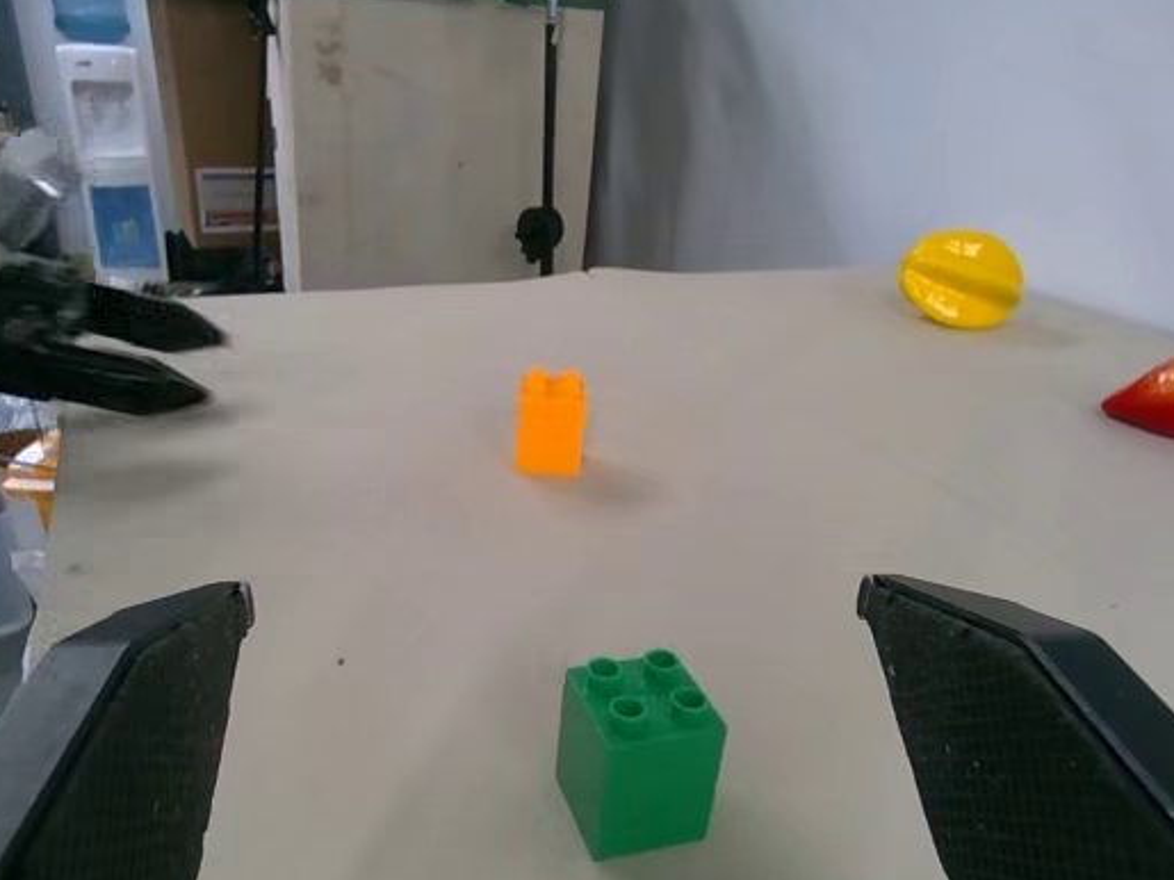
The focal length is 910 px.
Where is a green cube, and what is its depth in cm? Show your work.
Location: (639, 748)
Edge pixels: (622, 662), (662, 847)
Span in the image = sqrt((662 - 622)**2 + (847 - 662)**2) = 189 px
True span ~ 4.7 cm
Distance from the camera = focal length * true span / span in the image = 910 * 4.7 / 189 = 22.6 cm
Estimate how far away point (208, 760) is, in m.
0.088
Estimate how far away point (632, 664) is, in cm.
23.4
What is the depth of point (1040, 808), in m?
0.071
